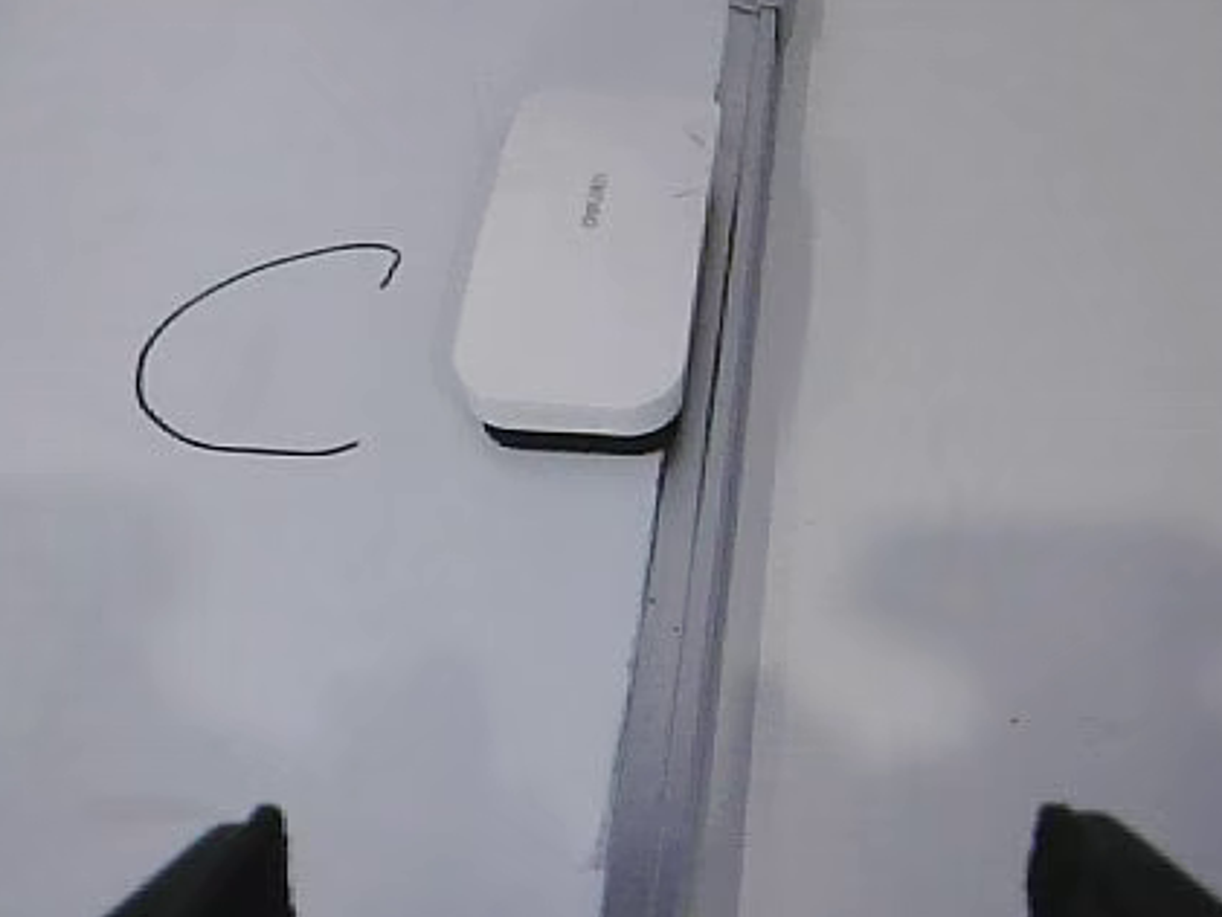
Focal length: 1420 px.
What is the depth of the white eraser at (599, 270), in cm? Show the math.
True span ~ 6.1 cm
Edge pixels: (476, 254), (698, 283)
Span in the image = sqrt((698 - 476)**2 + (283 - 254)**2) = 224 px
Depth = focal length * true span / span in the image = 1420 * 6.1 / 224 = 38.7 cm
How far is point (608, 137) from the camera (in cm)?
41.0
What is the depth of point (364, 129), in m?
0.467
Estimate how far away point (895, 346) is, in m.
0.418
